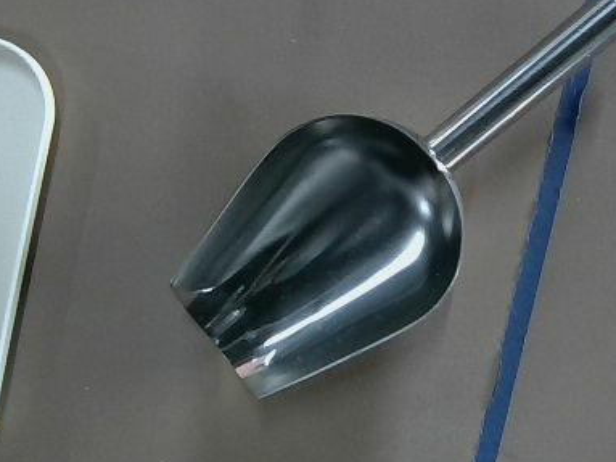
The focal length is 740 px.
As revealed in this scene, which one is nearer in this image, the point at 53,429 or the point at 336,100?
the point at 336,100

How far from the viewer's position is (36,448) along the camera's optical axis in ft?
1.32

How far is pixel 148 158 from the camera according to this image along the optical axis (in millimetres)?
376

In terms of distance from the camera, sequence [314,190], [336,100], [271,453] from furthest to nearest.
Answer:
[271,453]
[336,100]
[314,190]

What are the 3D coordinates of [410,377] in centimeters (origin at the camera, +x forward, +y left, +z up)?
(35.7, -4.9, -7.0)

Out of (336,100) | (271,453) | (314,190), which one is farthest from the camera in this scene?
(271,453)

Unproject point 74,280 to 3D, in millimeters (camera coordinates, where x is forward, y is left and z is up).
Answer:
(391, 117, -25)

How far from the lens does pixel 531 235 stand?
0.34m

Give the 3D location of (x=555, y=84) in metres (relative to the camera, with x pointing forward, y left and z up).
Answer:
(0.285, -0.098, 0.058)

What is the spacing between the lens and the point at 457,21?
337 mm

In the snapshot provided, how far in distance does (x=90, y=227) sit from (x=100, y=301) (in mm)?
38

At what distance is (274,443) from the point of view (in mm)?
376

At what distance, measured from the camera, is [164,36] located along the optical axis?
369 mm

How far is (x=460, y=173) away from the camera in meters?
0.34

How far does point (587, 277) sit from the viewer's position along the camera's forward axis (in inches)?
13.18

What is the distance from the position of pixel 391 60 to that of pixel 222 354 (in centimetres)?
16.6

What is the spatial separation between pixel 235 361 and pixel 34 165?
5.53 inches

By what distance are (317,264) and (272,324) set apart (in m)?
0.04

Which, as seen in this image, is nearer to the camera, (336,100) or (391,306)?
(391,306)

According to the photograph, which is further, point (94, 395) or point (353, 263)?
point (94, 395)

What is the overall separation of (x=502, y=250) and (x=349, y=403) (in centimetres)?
10.5

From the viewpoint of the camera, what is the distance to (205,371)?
38.0cm

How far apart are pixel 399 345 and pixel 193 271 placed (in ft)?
0.34
